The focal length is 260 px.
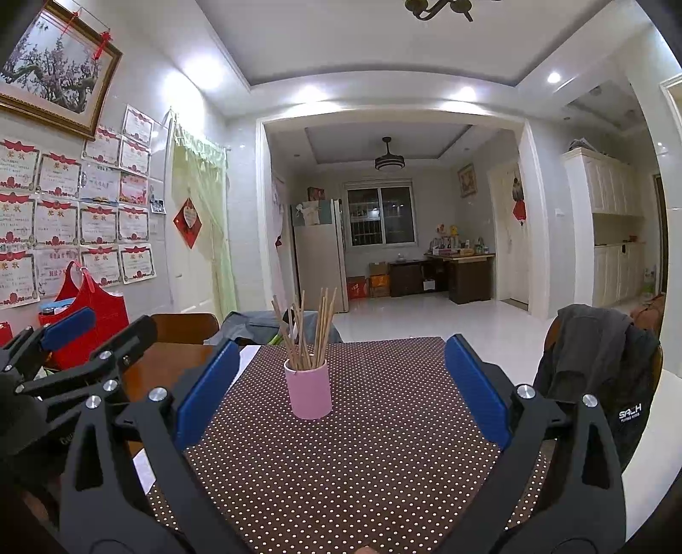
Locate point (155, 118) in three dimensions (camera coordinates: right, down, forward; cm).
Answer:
(-120.8, -97.5, 123.9)

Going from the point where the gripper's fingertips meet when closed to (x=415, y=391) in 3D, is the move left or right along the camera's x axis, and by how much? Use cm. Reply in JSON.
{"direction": "right", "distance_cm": 17.1}

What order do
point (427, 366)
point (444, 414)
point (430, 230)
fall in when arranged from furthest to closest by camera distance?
1. point (430, 230)
2. point (427, 366)
3. point (444, 414)

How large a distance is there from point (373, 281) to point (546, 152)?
3.552 meters

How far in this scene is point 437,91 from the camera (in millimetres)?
2126

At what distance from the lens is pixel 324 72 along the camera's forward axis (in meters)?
1.962

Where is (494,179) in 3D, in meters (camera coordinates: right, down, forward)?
(2.300, -1.266, 3.257)

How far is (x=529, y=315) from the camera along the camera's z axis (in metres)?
2.654

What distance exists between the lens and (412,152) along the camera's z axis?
414.2cm

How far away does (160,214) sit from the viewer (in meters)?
1.415

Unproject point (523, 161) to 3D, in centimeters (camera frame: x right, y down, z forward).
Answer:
(226.9, -127.2, 246.9)

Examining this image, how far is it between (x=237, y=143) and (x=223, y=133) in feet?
0.654

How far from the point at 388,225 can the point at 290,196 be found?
74.25 inches

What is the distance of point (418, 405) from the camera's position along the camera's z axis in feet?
1.527

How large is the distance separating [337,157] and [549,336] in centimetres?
431.8

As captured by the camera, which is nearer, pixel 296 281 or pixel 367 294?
pixel 296 281

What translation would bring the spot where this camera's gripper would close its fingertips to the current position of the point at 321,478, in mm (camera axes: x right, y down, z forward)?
(-25, 273, 164)

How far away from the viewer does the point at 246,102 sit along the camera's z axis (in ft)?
7.188

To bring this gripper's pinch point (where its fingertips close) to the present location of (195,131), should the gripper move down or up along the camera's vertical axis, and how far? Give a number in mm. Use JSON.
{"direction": "up", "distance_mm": 1165}

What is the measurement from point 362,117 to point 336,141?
1.199m

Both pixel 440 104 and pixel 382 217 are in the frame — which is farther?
pixel 382 217

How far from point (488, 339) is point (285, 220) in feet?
9.475

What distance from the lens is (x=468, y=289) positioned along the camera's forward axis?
11.519 ft

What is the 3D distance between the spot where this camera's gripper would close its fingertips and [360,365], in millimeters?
610

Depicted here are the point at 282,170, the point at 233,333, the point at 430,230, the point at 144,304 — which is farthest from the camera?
the point at 430,230

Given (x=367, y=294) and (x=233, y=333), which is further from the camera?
(x=367, y=294)

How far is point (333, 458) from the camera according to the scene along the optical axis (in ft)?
1.109
